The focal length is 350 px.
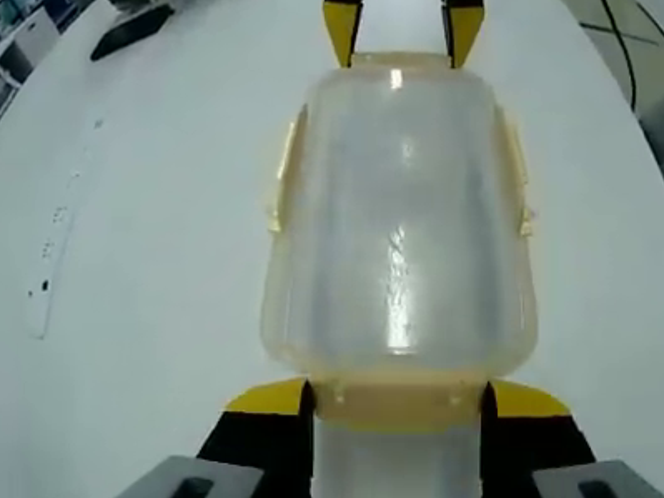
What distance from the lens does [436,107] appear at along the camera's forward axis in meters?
0.193

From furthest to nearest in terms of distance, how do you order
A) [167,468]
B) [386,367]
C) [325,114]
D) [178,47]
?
[178,47] → [325,114] → [386,367] → [167,468]

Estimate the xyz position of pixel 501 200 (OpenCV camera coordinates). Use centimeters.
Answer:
(9.1, -2.5, 17.2)

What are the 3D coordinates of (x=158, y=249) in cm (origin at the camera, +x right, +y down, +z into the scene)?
(-13.8, 0.2, 25.6)

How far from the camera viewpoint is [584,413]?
6.01 inches

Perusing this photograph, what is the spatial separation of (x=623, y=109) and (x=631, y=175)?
0.281 ft

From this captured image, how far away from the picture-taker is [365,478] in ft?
0.553

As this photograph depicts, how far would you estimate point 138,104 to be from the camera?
34.9cm

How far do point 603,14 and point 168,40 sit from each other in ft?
8.146

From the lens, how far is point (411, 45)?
299mm

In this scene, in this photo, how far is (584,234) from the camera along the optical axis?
0.640 ft

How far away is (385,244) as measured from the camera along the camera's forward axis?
0.577 ft

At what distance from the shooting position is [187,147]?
11.62 inches

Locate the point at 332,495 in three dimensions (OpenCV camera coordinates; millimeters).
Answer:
(-7, 142, 168)

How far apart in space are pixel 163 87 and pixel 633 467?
0.552m

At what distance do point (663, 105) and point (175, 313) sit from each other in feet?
1.452

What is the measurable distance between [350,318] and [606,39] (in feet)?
7.379

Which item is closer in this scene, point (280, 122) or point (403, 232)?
point (403, 232)

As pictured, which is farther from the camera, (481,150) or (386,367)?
(481,150)

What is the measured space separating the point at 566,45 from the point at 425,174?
282mm

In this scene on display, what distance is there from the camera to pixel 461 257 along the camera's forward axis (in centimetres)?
16.5

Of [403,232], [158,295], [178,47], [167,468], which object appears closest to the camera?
[167,468]

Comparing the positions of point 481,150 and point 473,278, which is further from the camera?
point 481,150
